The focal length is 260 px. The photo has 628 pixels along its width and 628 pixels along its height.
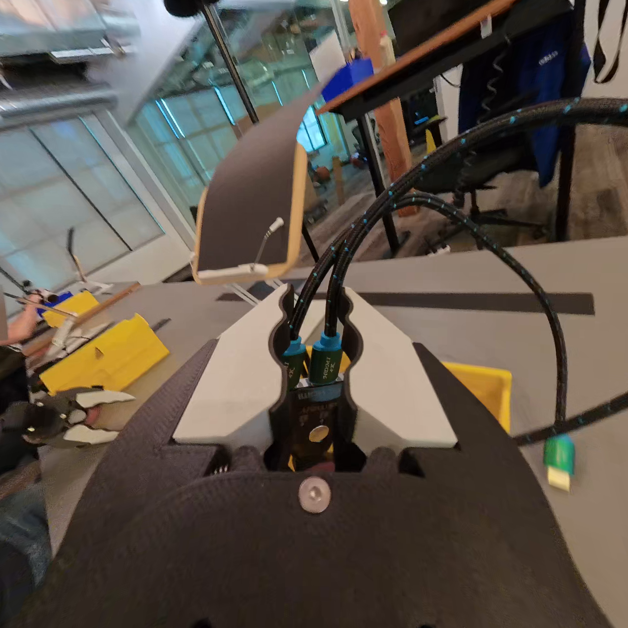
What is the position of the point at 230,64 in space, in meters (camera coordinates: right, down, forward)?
(-0.513, -1.536, 1.623)

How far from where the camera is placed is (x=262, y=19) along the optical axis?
11.059 ft

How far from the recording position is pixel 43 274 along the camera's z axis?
4.033 metres

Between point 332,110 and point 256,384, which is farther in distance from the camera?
point 332,110

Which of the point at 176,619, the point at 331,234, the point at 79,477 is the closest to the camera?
the point at 176,619

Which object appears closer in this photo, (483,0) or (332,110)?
(483,0)

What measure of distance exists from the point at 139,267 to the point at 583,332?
586.3 centimetres

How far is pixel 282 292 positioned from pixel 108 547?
9.4 cm

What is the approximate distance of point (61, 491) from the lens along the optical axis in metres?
0.466

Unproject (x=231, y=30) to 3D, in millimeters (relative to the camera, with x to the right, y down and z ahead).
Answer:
(-1103, -3806, 3534)

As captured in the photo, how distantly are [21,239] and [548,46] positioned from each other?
594.8cm

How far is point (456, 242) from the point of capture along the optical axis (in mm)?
1914

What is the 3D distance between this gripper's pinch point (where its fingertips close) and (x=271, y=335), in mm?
63

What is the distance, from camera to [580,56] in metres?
1.162

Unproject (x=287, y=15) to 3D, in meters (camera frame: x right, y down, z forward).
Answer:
(-0.383, -4.230, 3.738)

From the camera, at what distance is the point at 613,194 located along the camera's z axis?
1.643 m

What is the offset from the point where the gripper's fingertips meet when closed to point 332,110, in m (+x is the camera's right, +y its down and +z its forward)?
(0.110, -1.182, 1.399)

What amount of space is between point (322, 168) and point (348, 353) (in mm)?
5616

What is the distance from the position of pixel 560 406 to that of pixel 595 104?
208 mm

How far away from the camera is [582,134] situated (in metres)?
2.610

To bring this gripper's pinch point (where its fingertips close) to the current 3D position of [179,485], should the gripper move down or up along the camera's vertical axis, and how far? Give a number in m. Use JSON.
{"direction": "down", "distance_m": 0.050}

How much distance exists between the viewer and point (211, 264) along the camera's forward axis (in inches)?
21.88

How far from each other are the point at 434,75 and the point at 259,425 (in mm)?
1736

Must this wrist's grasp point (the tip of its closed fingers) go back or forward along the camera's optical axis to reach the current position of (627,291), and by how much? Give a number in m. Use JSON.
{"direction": "forward", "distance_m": 0.176}

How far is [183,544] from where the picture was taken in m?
0.043

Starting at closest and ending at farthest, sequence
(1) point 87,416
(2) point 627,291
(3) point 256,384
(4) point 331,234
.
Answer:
(3) point 256,384
(2) point 627,291
(1) point 87,416
(4) point 331,234

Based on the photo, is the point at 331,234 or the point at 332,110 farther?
the point at 331,234
